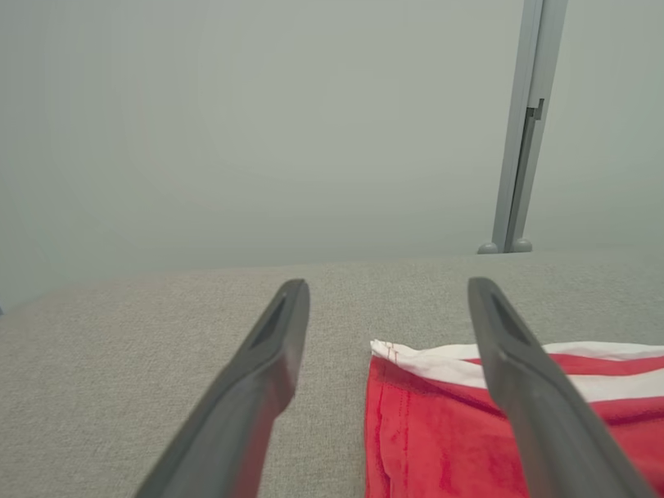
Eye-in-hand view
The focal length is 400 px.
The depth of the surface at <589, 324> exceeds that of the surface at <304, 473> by 3.3 inches.
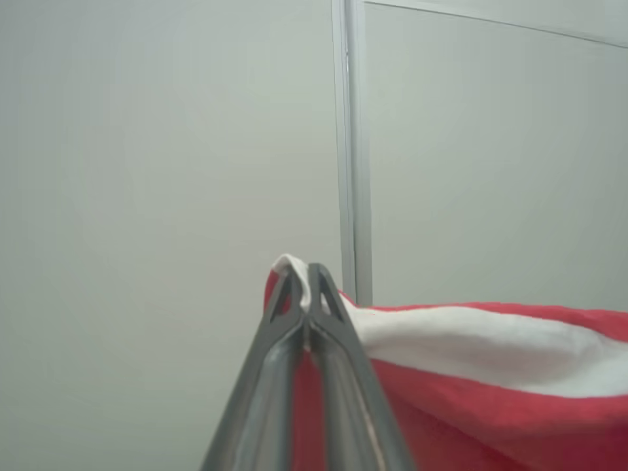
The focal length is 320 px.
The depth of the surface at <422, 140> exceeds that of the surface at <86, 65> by 7.5 inches.
